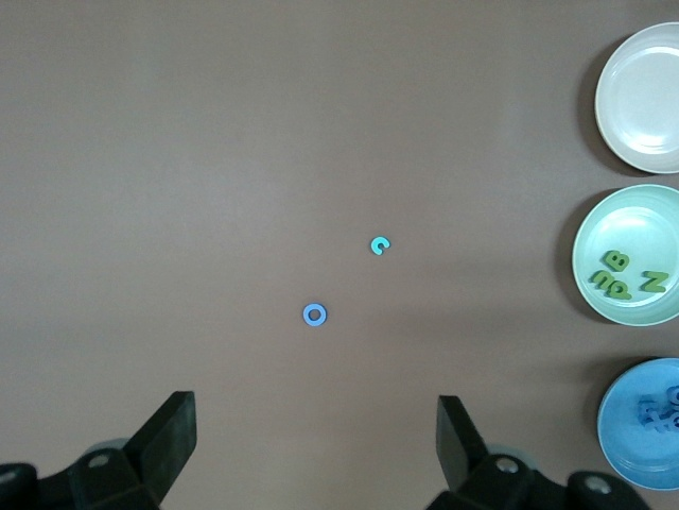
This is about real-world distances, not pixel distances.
The segment joining the point at (126, 351) and the point at (412, 100) has a length of 54.8 cm.
The camera sees the point at (412, 100) at a depth of 57.3 cm.
The point at (105, 495) lies at roughly 9.6 cm from the camera.
The depth of the point at (126, 351) is 60.1 cm.
The segment joining the point at (11, 201) and the point at (598, 274) has a length of 84.8 cm.
Between the point at (83, 480) and the point at (11, 201), the one more in the foreground is the point at (83, 480).
The estimated depth of the point at (598, 274) from the camera is 58.3 cm.
